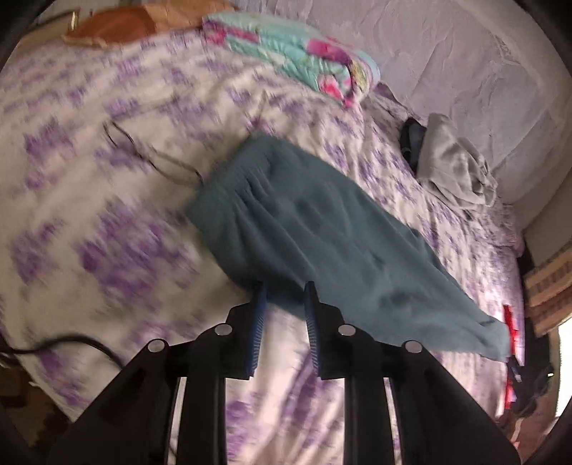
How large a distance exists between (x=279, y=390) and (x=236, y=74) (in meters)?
0.391

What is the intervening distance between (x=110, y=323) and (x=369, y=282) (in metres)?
0.189

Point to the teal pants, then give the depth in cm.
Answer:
[321,233], 17.0 cm

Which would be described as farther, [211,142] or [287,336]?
[211,142]

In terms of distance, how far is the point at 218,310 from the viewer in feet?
0.361

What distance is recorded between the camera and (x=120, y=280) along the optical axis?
0.307ft

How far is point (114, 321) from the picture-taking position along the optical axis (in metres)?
0.082

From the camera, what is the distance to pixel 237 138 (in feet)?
0.655

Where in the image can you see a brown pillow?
(125, 25)

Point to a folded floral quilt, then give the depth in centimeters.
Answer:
(296, 49), 34.4 centimeters

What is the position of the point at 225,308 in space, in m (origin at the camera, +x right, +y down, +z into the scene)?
(-0.032, 0.039, 0.112)

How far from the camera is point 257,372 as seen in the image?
0.104 metres

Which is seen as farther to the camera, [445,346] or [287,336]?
[445,346]

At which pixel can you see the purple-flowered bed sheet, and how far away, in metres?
(107,214), 0.105 metres

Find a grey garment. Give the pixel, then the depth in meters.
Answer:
(454, 167), 0.367 meters

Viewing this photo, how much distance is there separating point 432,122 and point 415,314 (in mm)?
474

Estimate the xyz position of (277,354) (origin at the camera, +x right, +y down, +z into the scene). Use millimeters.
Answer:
(-3, 69, 114)

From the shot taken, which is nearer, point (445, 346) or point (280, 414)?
point (280, 414)

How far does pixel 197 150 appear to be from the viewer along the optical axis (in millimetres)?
170

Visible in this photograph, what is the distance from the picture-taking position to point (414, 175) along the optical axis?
41.7 centimetres

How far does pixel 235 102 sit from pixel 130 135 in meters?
0.143

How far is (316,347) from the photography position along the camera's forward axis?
0.073 metres
